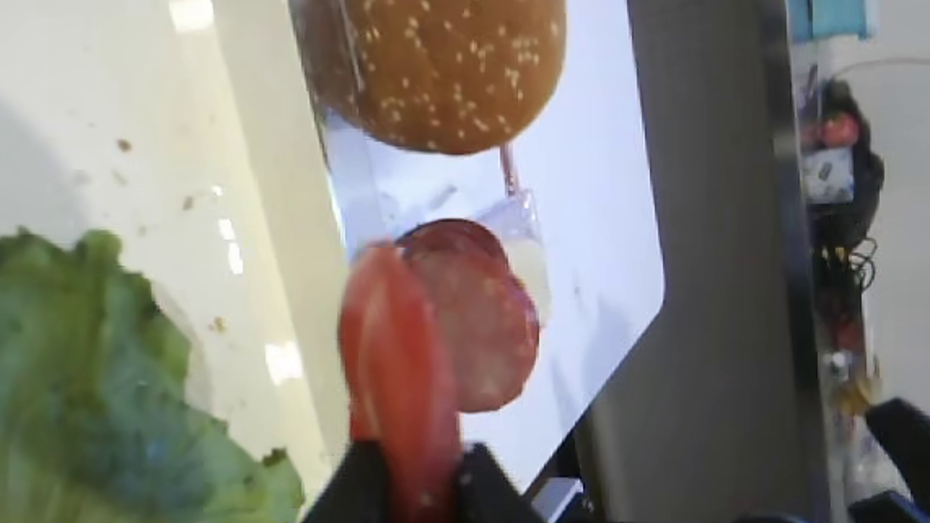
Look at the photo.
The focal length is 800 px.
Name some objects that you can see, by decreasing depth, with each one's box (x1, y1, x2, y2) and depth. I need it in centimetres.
- red salami slice: [399, 218, 510, 267]; 29.2 cm
- red salami slice: [406, 249, 539, 414]; 27.3 cm

